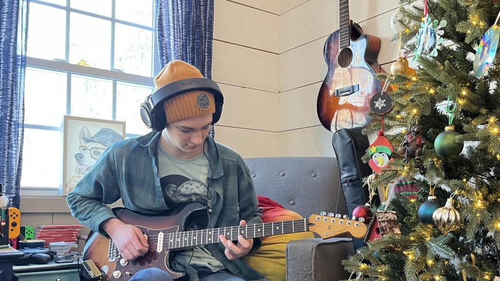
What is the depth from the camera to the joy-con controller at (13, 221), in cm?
180.1
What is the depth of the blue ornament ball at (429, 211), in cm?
115.7
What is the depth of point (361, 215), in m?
1.413
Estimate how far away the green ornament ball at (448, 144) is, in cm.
111.6
